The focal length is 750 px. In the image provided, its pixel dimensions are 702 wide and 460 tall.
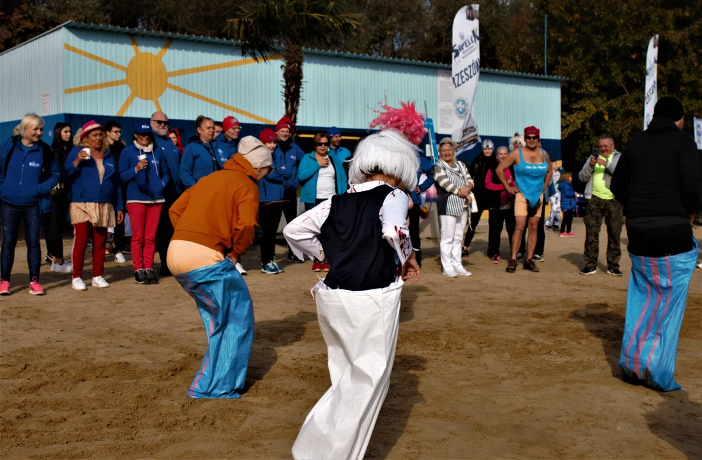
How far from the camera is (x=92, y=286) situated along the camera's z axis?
356 inches

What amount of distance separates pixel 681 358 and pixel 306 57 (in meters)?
16.5

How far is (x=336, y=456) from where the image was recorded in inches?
135

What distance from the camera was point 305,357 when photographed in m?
5.97

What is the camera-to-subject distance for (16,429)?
14.3 ft

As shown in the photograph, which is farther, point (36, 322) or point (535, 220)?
point (535, 220)

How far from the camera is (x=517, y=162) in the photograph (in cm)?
1023

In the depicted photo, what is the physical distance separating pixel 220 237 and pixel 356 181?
130 centimetres

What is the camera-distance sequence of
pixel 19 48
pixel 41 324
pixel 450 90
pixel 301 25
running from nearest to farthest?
pixel 41 324, pixel 301 25, pixel 19 48, pixel 450 90

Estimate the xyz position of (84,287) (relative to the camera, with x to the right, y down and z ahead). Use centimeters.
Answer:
(-311, 67, 878)

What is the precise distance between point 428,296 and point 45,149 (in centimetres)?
460

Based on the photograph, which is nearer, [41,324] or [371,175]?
[371,175]

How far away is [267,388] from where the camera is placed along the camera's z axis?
17.0 feet

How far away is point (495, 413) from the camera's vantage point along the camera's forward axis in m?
4.69

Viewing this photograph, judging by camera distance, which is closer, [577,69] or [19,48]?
[19,48]

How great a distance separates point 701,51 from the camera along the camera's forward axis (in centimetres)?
3181

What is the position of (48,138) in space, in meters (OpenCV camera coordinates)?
(-7.28, -2.19, 18.12)

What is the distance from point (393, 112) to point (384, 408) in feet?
8.59

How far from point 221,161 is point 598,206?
5.01 meters

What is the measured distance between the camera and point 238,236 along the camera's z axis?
4.69 metres

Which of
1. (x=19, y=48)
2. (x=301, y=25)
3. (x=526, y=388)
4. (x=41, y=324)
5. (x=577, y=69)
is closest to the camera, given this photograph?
(x=526, y=388)

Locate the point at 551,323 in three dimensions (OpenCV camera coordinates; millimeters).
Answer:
(1947, 908, 7305)

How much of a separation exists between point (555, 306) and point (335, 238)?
16.8 feet
